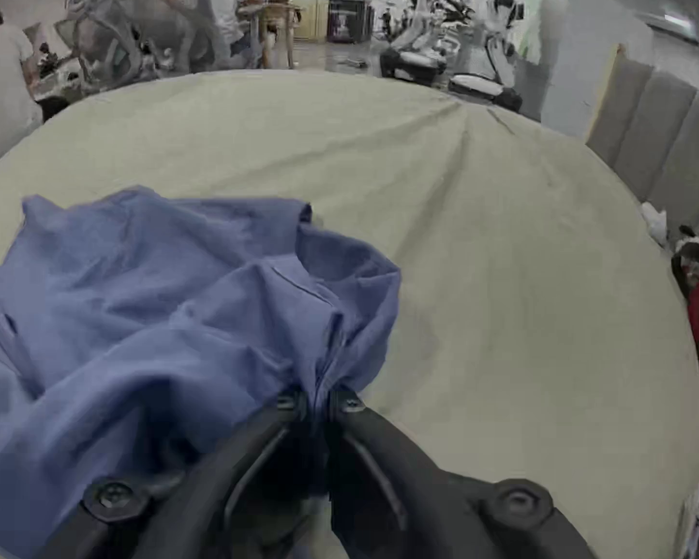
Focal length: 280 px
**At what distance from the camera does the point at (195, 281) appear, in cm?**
Around 14.4 centimeters.

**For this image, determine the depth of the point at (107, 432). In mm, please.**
Around 75 millimeters.

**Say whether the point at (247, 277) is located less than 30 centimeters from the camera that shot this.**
Yes.

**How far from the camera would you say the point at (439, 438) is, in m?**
Around 0.124 meters.

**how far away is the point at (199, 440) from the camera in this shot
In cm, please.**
Around 9.7 centimeters.

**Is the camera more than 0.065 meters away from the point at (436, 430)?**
Yes.

